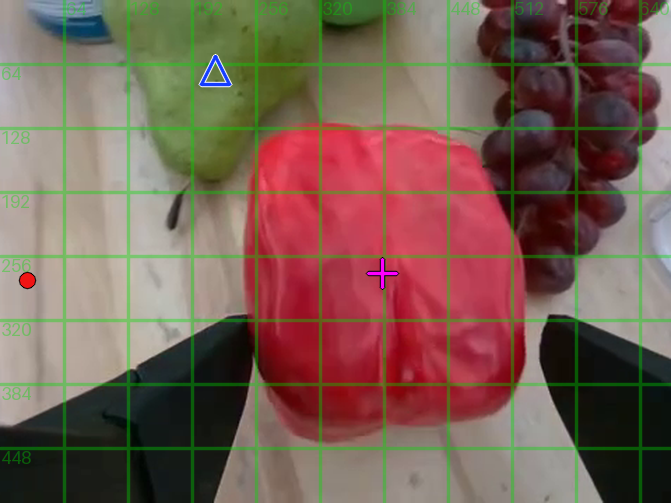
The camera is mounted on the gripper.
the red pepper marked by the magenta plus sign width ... 2.4 in.
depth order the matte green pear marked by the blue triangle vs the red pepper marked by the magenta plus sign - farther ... The matte green pear.
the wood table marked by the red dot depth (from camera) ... 6.4 in.
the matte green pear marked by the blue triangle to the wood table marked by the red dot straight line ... 4.0 in.
